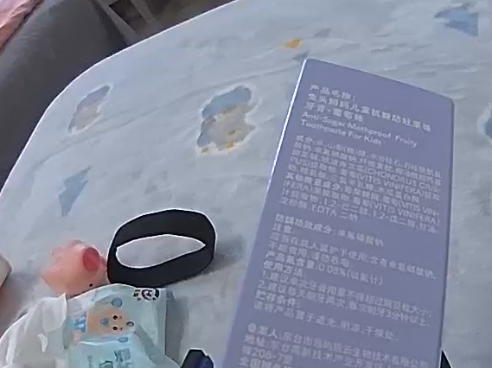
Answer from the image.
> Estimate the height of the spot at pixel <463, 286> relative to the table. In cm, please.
0.0 cm.
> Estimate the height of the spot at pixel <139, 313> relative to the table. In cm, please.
1.7 cm.
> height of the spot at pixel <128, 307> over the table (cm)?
2.0 cm.
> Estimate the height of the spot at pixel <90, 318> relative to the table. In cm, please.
3.0 cm.
